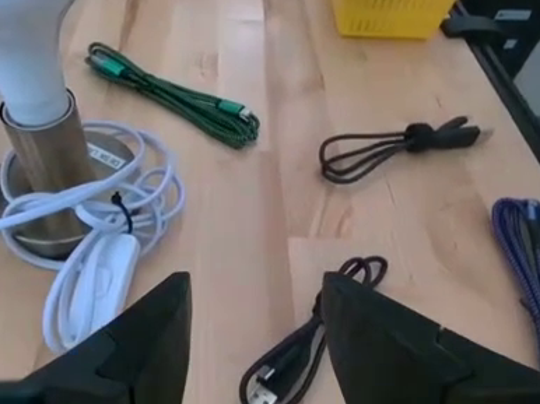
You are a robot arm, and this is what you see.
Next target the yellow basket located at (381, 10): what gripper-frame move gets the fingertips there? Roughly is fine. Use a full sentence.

Getting the fingertips onto the yellow basket requires moving 137mm to the right, 92mm up and 355mm forward.

